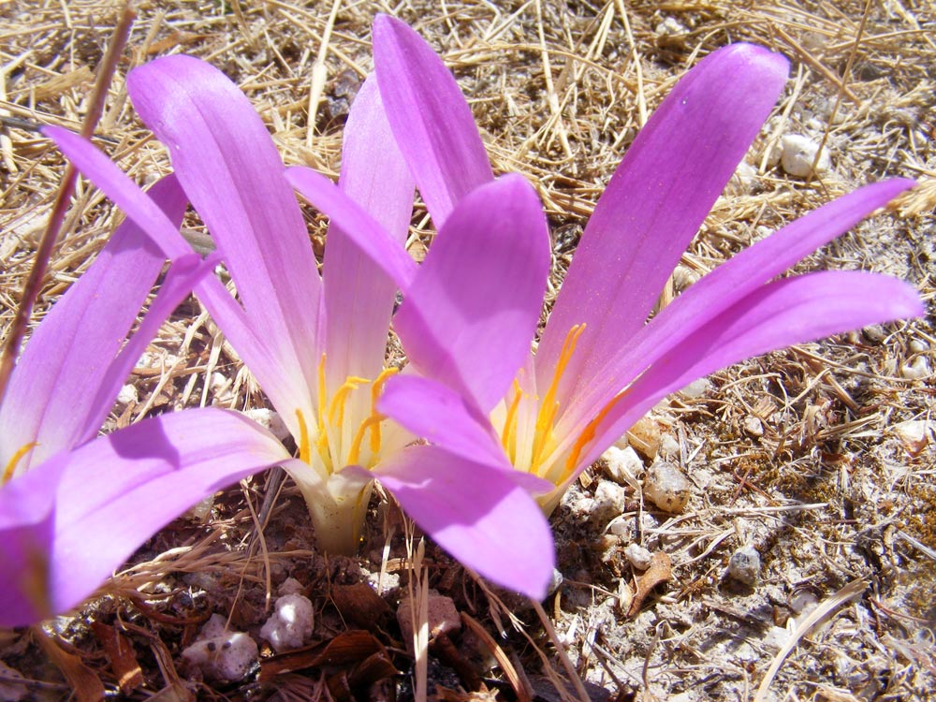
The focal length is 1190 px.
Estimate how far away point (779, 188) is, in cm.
18.8
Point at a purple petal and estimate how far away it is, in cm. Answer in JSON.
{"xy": [657, 204], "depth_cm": 13.2}
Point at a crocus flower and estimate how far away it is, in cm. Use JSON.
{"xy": [622, 269], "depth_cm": 13.5}
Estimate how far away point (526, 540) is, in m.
0.10
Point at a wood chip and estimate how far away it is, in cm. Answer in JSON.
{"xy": [650, 580], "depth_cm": 14.5}
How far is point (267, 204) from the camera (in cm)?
13.0
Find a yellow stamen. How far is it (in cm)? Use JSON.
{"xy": [550, 395], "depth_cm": 13.2}
